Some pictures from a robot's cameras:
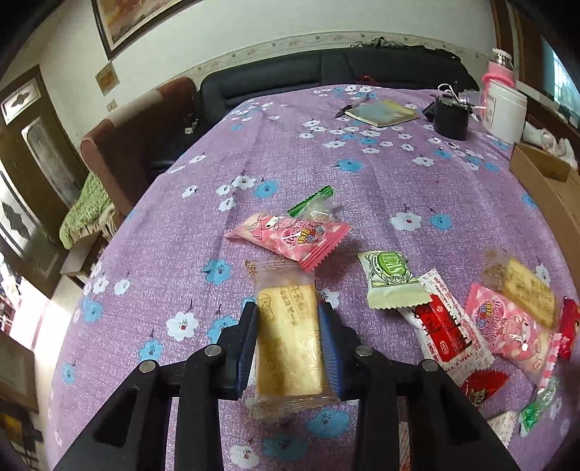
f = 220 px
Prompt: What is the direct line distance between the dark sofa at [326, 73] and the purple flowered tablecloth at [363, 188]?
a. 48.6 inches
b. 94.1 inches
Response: a

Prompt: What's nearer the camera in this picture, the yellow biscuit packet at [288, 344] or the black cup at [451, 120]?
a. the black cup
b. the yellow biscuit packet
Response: b

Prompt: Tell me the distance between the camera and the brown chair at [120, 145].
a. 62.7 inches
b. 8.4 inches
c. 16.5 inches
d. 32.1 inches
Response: d

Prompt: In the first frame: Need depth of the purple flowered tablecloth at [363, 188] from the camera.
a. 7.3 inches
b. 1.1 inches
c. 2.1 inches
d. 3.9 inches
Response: a

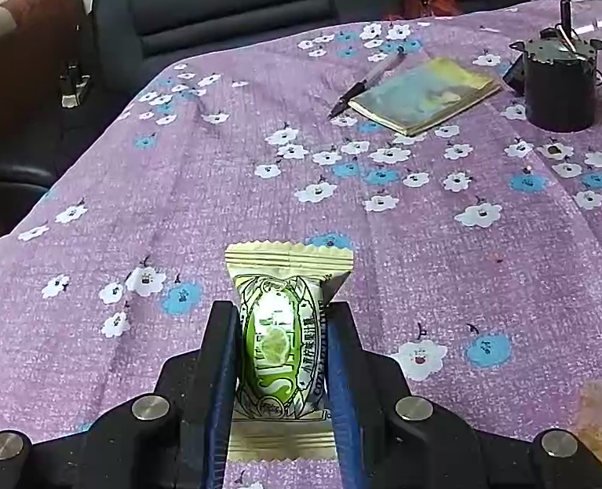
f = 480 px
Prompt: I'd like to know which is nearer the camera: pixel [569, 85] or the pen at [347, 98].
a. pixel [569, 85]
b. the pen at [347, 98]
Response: a

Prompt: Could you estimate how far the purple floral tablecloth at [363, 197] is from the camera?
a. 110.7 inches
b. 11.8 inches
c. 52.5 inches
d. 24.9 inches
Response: b

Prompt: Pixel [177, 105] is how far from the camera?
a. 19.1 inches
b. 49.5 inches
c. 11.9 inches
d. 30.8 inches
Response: a

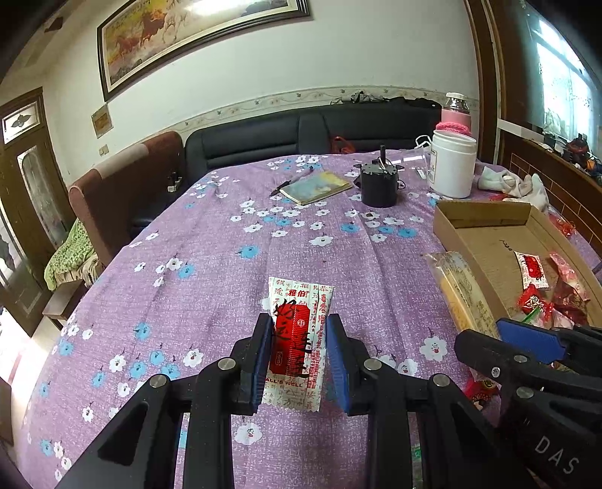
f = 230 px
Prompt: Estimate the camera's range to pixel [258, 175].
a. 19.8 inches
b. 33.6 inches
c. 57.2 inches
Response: a

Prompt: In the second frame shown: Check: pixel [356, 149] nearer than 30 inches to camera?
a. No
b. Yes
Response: b

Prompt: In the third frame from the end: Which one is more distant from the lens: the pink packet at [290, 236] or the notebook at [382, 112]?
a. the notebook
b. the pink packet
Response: a

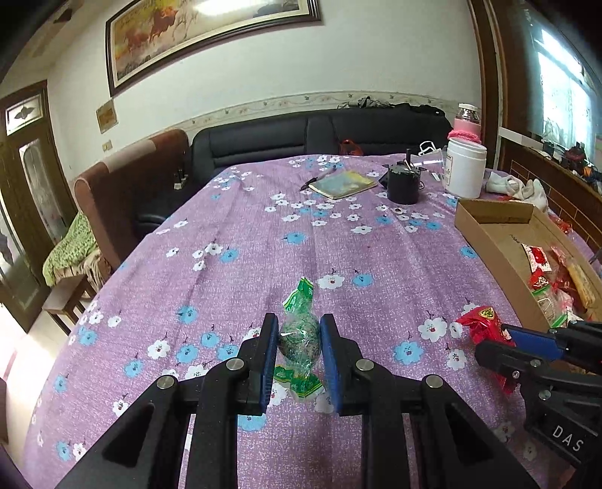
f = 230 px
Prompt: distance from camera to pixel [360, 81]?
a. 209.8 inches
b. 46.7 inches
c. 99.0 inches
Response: b

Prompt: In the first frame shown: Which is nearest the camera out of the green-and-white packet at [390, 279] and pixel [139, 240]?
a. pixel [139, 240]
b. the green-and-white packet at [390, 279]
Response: b

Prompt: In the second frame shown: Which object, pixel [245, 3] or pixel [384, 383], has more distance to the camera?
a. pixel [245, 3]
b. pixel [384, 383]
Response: a

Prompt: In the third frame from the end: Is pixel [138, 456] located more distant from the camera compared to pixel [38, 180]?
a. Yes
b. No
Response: b

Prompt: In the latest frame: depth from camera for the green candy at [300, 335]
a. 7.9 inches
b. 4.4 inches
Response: b

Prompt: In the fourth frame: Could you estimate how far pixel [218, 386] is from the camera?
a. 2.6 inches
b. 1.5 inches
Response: a

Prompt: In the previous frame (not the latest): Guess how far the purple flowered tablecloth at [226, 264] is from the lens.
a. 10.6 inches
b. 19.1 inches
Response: a

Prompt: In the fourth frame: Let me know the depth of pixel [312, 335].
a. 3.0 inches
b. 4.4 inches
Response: b

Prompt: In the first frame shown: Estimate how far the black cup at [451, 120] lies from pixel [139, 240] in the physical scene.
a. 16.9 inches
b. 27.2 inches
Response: a

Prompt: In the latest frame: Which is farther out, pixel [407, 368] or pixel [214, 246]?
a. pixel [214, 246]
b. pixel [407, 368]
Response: a

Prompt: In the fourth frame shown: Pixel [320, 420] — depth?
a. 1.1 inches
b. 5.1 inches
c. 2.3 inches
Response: b

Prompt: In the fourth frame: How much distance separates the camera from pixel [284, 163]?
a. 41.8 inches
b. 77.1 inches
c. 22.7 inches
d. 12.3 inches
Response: c

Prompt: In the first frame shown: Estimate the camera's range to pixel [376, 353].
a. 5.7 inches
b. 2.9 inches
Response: b

